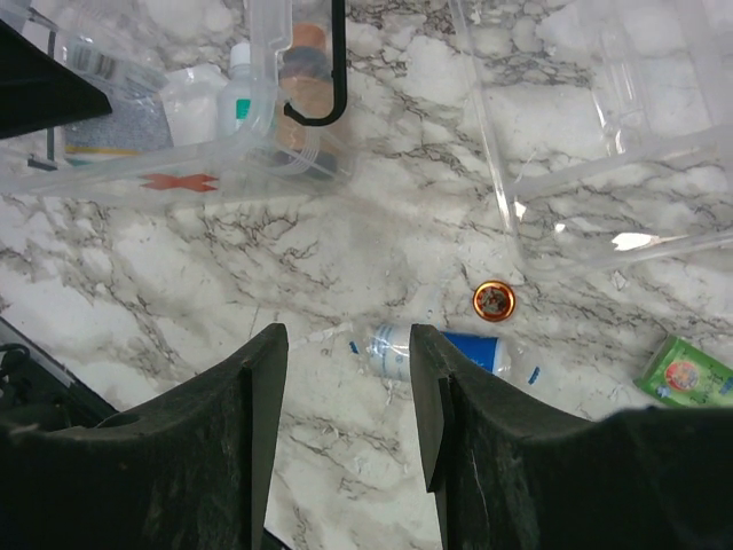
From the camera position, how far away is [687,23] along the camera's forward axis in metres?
0.252

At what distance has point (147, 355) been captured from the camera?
390 mm

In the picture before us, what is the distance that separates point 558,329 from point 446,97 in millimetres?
167

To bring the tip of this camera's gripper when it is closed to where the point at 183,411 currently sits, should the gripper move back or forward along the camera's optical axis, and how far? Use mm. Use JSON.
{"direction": "back", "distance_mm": 72}

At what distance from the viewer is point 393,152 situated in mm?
314

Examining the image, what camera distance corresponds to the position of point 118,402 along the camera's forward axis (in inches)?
15.79

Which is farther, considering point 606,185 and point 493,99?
point 493,99

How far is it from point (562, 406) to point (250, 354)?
0.224m

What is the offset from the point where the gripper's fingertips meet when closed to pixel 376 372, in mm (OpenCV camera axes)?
(12, 43, 138)

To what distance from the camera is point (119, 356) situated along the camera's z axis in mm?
402

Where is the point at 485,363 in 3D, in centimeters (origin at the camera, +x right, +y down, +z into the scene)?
(6.6, 4.9, 25.6)

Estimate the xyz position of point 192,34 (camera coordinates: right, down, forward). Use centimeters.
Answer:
(-15.0, -20.7, 38.2)

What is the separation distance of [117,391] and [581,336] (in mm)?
384

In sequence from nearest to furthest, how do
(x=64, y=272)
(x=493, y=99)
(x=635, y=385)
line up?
(x=635, y=385) < (x=493, y=99) < (x=64, y=272)

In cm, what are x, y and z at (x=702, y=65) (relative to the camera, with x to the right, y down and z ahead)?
(18.7, -11.8, 24.9)

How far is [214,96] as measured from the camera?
1.196 feet

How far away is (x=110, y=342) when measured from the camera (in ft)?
1.334

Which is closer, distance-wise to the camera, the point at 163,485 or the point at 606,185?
the point at 163,485

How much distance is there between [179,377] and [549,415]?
0.362m

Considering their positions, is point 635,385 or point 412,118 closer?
point 635,385

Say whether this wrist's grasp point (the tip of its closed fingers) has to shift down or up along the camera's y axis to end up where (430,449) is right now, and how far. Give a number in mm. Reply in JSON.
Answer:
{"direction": "down", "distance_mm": 22}

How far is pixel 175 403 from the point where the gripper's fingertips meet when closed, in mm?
73

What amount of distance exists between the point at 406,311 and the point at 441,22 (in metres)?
0.197

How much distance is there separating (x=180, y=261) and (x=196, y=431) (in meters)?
0.341

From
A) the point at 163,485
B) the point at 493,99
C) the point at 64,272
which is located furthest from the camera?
the point at 64,272

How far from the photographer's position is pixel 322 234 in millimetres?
332

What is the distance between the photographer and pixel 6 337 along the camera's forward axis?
462 millimetres
